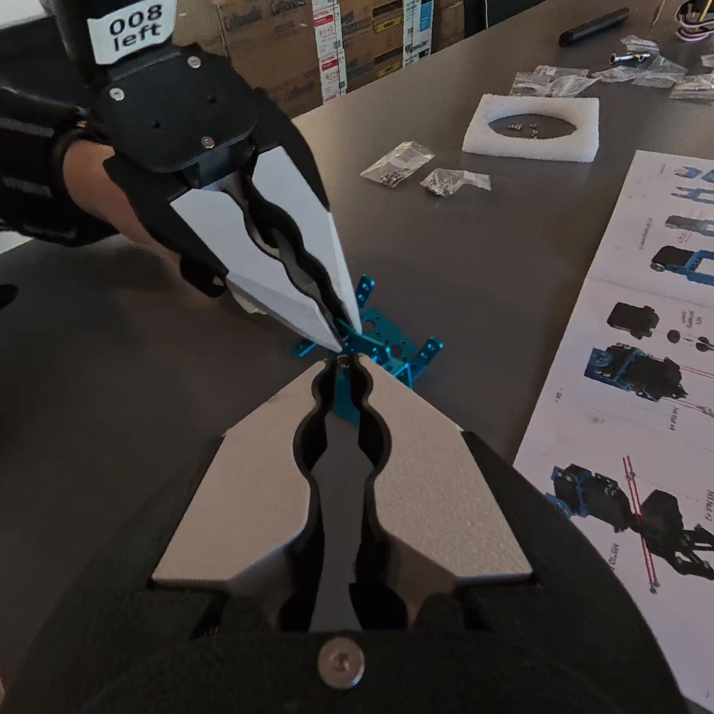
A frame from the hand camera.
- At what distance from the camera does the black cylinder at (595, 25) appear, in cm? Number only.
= 61.0
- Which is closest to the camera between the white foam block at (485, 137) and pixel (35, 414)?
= pixel (35, 414)
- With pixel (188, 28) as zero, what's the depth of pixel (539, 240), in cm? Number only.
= -193.6
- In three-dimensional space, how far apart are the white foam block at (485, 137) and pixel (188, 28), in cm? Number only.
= 260.4
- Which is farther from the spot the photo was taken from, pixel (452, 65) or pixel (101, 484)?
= pixel (452, 65)
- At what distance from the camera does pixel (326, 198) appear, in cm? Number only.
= 20.5
